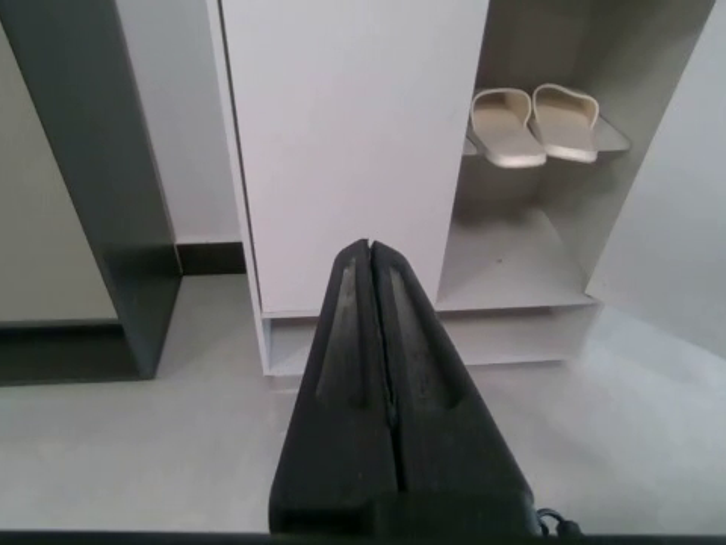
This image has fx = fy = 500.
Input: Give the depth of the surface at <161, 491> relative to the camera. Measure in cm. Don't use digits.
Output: sixty-three centimetres
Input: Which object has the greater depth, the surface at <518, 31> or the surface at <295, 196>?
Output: the surface at <518, 31>
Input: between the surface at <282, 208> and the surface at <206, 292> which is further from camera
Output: the surface at <206, 292>
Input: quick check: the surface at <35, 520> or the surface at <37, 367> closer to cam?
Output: the surface at <35, 520>
